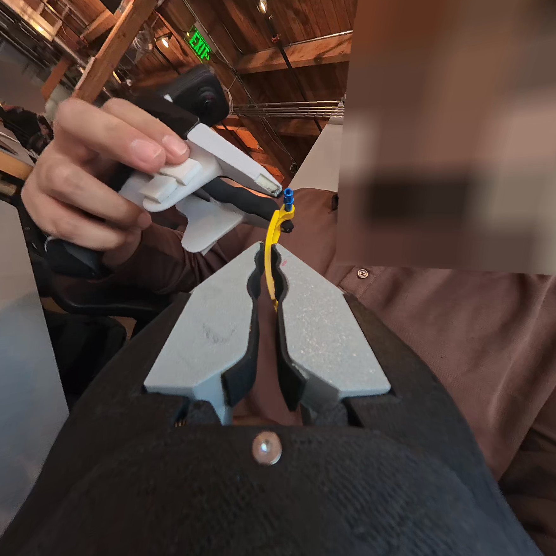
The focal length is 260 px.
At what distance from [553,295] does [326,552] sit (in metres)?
0.329

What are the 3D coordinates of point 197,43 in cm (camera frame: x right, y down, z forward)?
(-109.3, -315.9, 330.3)

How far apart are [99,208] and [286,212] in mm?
113

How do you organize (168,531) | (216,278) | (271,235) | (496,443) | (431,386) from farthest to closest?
(496,443) → (271,235) → (216,278) → (431,386) → (168,531)

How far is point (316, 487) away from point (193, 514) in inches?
0.83

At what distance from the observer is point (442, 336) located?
24.8cm

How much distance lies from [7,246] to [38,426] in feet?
0.932

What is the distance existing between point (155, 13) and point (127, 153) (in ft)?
16.492

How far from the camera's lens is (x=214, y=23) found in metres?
3.304

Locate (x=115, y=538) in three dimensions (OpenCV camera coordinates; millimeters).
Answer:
(-25, 40, 40)

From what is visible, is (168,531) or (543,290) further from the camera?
(543,290)

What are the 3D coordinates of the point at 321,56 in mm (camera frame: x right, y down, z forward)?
(457, -2386, 2692)

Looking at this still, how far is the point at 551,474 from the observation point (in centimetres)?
20.9

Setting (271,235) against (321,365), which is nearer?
(321,365)

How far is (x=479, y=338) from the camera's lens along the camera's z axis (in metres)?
0.242

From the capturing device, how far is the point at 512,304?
0.828ft

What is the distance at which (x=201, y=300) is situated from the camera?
9.1 centimetres

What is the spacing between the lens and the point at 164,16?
315.5 centimetres

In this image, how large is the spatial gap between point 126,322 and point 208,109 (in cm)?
180.9

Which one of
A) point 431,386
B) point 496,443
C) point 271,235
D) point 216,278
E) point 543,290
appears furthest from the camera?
point 543,290

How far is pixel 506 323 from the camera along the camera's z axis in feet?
0.799

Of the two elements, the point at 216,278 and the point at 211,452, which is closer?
the point at 211,452

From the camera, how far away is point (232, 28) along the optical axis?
3.342m
